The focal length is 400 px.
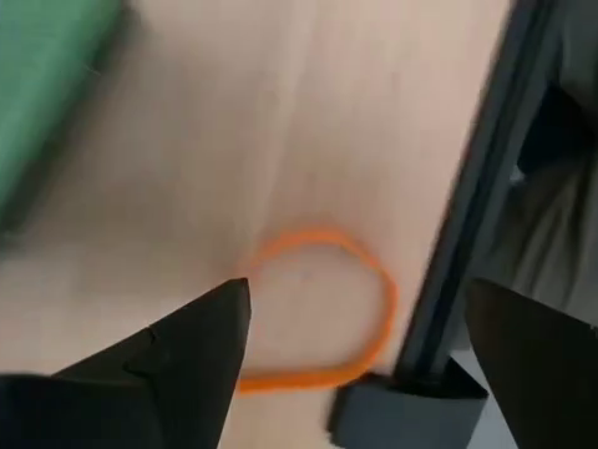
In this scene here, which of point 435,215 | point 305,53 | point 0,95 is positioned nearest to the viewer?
point 0,95

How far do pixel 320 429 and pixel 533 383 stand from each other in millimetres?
87

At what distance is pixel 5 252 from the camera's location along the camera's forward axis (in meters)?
0.105

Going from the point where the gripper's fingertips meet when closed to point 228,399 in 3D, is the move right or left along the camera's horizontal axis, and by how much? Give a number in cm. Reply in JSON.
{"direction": "left", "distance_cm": 3.3}

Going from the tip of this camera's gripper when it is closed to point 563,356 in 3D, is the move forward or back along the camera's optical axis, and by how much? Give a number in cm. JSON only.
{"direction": "back", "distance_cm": 4.3}

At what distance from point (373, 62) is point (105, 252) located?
0.090m

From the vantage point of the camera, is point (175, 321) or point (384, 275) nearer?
point (175, 321)

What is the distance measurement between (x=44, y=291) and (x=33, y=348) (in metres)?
0.017

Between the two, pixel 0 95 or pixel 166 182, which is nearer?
pixel 0 95

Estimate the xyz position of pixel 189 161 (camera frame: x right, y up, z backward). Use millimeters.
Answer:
(-29, 17, -110)

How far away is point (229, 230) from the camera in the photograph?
11.6 cm

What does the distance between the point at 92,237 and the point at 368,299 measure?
0.273 feet

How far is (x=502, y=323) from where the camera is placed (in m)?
0.084

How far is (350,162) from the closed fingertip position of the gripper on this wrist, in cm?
4.0

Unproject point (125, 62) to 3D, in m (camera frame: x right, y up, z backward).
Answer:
(-0.042, 0.039, -0.101)

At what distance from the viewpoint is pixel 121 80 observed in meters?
0.102

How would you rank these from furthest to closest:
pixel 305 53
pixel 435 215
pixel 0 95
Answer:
pixel 435 215 → pixel 305 53 → pixel 0 95

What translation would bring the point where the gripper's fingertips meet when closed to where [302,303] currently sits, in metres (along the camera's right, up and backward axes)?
(-0.016, -0.005, -0.019)

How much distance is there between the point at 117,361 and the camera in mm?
65

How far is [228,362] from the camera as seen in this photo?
0.090 m

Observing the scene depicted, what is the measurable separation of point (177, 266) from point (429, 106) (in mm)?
88

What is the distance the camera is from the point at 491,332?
0.088 m

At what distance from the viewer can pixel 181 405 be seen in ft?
0.224

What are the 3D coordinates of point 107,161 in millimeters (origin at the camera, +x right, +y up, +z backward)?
(-48, 16, -105)

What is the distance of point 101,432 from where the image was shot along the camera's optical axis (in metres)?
0.048

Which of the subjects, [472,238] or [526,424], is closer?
[526,424]
